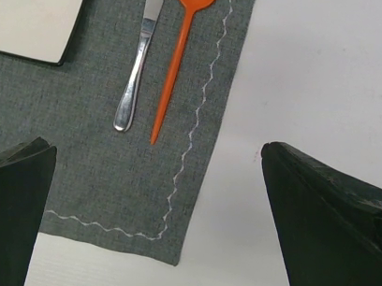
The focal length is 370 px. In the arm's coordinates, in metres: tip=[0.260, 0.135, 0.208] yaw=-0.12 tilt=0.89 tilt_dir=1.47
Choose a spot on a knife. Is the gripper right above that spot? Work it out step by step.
Knife: pixel (142, 38)
Spot straight below the gripper: (164, 125)
Offset right in the image ≈ -0.021 m
Offset up in the image ≈ 0.082 m
Image right, in the arm's axes = (cos(yaw), sin(yaw)) = (cos(-0.12), sin(-0.12)) = (0.993, -0.120)
Image up, in the arm's axes = (-sin(yaw), cos(yaw)) = (0.120, 0.993)
Move = offset right × image right + offset up × image up = -0.021 × (0.993, -0.120) + 0.082 × (0.120, 0.993) = (-0.011, 0.084) m
Goal = tip + move = (0.260, 0.135) + (-0.011, 0.084) = (0.249, 0.219) m
Distance to move = √((-0.011)² + 0.084²) = 0.085 m
Lined up (within 0.02 m)? 0.085 ≥ 0.02, so no
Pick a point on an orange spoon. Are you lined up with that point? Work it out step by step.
Orange spoon: pixel (185, 29)
Spot straight below the gripper: (164, 125)
Offset right in the image ≈ 0.019 m
Offset up in the image ≈ 0.091 m
Image right, in the arm's axes = (cos(yaw), sin(yaw)) = (cos(-0.12), sin(-0.12)) = (0.993, -0.120)
Image up, in the arm's axes = (-sin(yaw), cos(yaw)) = (0.120, 0.993)
Move = offset right × image right + offset up × image up = 0.019 × (0.993, -0.120) + 0.091 × (0.120, 0.993) = (0.030, 0.088) m
Goal = tip + move = (0.260, 0.135) + (0.030, 0.088) = (0.290, 0.223) m
Distance to move = √(0.030² + 0.088²) = 0.093 m
Lined up (within 0.02 m)? 0.093 ≥ 0.02, so no
